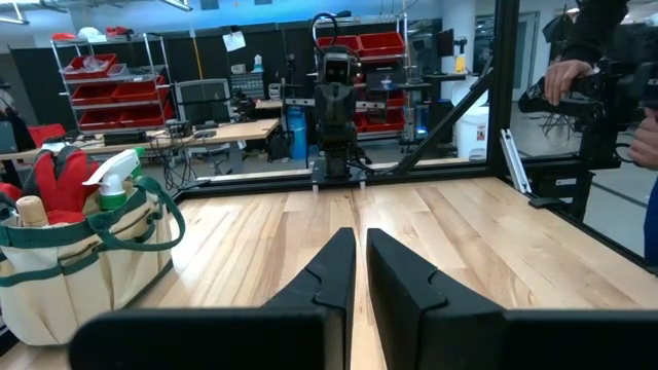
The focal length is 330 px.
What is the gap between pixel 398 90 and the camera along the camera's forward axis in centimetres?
459.1

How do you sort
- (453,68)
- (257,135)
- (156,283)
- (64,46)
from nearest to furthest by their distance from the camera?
(156,283) < (257,135) < (453,68) < (64,46)

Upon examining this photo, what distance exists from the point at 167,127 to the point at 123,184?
81.20 inches

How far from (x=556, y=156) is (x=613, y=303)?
55.7 centimetres

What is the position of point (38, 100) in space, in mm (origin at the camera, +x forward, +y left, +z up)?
(4619, 4111, 1234)

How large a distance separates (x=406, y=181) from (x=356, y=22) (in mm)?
4533

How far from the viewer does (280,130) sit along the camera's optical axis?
97.51 inches

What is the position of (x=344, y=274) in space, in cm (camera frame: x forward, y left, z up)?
(7.3, -0.3, -1.9)

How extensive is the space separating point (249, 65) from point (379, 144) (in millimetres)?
2236

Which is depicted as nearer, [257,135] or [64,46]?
[257,135]

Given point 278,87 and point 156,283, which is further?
point 278,87

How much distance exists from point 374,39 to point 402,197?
4443 millimetres

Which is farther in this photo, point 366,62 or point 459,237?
point 366,62

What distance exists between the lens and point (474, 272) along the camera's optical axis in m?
0.419

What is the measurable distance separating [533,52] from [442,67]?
7.526 feet

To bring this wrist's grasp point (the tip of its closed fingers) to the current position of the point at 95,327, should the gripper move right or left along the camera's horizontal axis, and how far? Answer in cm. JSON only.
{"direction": "left", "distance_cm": 3.6}

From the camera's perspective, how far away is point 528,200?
618 millimetres

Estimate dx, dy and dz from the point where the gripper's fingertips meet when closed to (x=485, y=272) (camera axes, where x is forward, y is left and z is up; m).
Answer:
(0.308, -0.184, -0.088)

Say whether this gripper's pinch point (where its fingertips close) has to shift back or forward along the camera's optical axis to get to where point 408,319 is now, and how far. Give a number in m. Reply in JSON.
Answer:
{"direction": "back", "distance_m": 0.044}

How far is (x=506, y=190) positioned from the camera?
0.676 meters

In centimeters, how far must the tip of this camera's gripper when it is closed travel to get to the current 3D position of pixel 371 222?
48.0

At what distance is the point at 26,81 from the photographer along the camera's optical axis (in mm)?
4549

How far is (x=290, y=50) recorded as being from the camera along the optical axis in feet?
15.383

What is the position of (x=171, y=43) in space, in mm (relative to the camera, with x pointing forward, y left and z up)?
(4737, 2303, 2074)

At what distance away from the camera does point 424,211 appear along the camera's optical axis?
611 mm

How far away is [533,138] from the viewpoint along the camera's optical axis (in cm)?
470.1

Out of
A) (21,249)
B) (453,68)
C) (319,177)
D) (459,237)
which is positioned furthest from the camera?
(453,68)
